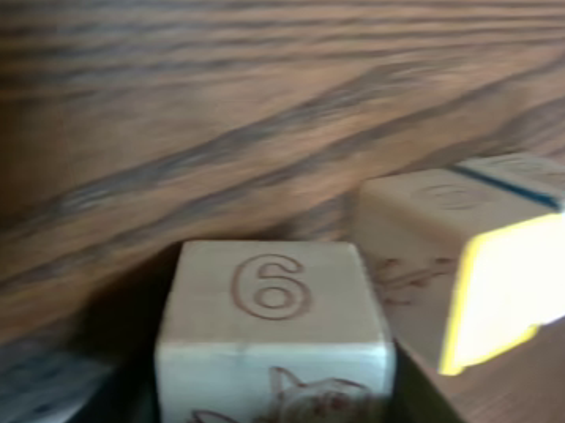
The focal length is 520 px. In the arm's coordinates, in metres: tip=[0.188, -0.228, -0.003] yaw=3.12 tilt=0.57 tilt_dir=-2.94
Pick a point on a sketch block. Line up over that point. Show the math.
Sketch block: at (275, 354)
Spot straight below the gripper: (255, 354)
Error right in the picture ≈ -0.009 m, ignoring height (the point only appears right of the landing spot because of the viewpoint)
Error up in the picture ≈ 0.017 m
Picture right, in the arm's axes = (cos(yaw), sin(yaw)) = (cos(3.12), sin(3.12)) = (-1.000, 0.022)
Picture up, in the arm's axes = (-sin(yaw), cos(yaw)) = (-0.022, -1.000)
Move = error right × picture right + error up × picture up = -0.009 × (-1.000, 0.022) + 0.017 × (-0.022, -1.000) = (0.009, -0.017) m
New position = tip + move = (0.188, -0.228) + (0.009, -0.017) = (0.197, -0.245) m
Distance to move = √(0.009² + (-0.017)²) = 0.019 m
Lined up before moving (within 0.02 m)? 0.019 < 0.02, so yes
